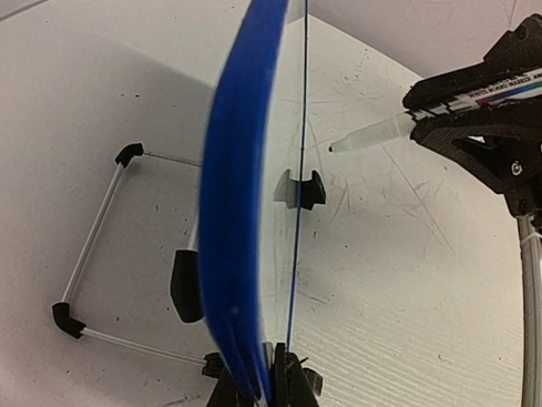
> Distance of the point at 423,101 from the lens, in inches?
approx. 5.6 in
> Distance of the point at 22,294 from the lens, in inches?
approx. 8.1 in
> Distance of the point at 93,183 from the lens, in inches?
approx. 10.8 in
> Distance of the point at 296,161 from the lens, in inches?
approx. 14.1 in
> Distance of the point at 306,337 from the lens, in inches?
approx. 10.2 in
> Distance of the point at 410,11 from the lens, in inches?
approx. 22.1 in
